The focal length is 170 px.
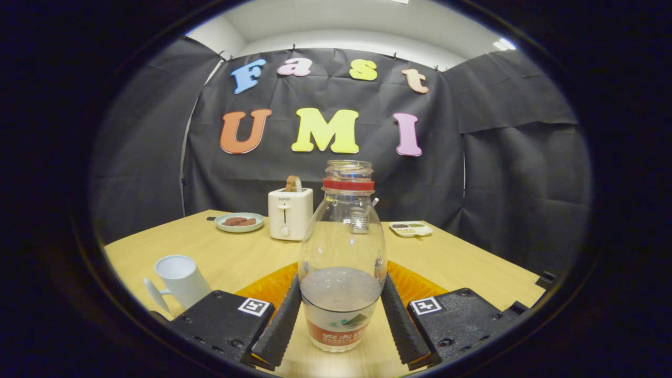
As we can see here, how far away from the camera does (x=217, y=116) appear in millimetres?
768

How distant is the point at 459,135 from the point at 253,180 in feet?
4.377

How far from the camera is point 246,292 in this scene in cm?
8.0

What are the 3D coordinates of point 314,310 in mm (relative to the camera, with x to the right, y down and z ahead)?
(-18, 94, 96)

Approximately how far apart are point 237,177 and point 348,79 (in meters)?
0.940

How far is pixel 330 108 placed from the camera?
0.840 meters

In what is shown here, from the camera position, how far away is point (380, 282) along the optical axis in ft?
0.330

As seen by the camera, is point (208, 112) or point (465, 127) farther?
point (465, 127)

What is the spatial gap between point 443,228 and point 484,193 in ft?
1.230

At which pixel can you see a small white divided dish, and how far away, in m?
(411, 229), 0.641 m

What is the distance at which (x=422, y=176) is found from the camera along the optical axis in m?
0.898

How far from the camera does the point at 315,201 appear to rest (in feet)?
2.741

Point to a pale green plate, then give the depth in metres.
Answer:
(240,222), 0.580 metres

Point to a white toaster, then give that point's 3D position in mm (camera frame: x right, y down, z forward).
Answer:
[290,212], at (-145, 57, 477)

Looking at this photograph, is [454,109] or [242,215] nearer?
[242,215]

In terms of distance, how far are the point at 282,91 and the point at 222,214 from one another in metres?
0.858

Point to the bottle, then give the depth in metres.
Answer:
(341, 262), 0.094 metres

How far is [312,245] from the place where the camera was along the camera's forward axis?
0.103m

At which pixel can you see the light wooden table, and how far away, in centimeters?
(472,262), 33.2 centimeters

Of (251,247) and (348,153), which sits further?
(348,153)

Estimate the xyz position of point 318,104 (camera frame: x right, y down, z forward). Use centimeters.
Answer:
(-12.1, -58.6, 83.3)

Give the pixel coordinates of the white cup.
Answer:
(181, 281)

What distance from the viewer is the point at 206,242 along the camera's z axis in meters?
0.371
